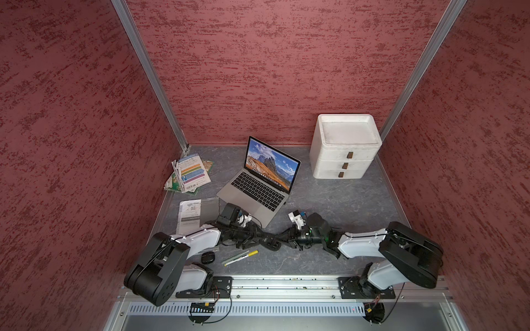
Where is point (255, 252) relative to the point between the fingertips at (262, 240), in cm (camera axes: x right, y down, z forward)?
-2.8, 4.7, -1.1
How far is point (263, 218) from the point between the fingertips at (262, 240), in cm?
10.9
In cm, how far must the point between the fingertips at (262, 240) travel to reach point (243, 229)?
11.4
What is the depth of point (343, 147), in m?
0.898
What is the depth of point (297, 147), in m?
1.246
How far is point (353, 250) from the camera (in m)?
0.595
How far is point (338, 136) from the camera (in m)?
0.942
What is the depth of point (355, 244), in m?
0.576
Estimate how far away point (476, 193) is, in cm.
65.7
